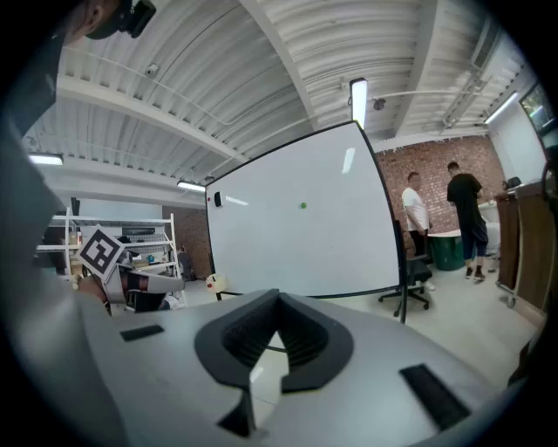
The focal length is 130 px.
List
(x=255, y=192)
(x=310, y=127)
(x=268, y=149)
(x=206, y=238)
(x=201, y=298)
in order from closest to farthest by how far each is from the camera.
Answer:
(x=255, y=192)
(x=310, y=127)
(x=268, y=149)
(x=201, y=298)
(x=206, y=238)

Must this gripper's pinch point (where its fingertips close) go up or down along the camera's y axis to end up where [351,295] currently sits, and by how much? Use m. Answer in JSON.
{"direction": "down", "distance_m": 0.323}

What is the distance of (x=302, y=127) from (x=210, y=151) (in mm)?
1739

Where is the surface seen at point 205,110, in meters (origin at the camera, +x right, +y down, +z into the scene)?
(-0.970, -1.492, 1.313)

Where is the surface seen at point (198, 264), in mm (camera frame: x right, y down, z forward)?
(-2904, 1528, 4270)

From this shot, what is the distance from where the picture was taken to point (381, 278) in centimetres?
52.2

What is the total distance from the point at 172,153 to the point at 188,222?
3.297m

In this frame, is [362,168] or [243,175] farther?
[243,175]

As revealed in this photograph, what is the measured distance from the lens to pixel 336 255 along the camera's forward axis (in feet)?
2.042

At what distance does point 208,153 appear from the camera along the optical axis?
219.7 cm

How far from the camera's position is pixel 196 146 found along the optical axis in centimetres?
192.4

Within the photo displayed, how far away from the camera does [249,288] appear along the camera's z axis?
0.836 metres

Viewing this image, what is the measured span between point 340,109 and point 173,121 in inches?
98.62

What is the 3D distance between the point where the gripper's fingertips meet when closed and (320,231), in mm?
598

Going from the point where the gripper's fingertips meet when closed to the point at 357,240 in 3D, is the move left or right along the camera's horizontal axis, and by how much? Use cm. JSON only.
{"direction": "right", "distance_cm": 39.5}

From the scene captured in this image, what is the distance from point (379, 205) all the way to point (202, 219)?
4729 millimetres

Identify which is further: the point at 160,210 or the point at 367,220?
the point at 160,210

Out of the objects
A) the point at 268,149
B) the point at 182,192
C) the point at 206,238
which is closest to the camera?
the point at 268,149

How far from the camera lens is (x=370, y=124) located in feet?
6.485

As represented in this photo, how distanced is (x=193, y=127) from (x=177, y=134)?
0.319m

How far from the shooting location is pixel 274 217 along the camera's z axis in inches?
30.34

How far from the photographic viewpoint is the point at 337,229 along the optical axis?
624mm

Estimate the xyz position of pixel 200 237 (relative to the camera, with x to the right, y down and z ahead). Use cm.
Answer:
(-267.5, 51.5, 418.9)

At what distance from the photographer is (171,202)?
292.3 centimetres

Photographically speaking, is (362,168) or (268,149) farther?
(268,149)

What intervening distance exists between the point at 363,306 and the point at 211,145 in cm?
337.9

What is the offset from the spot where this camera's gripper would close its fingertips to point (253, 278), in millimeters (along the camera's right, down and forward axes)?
(-157, 322, 718)
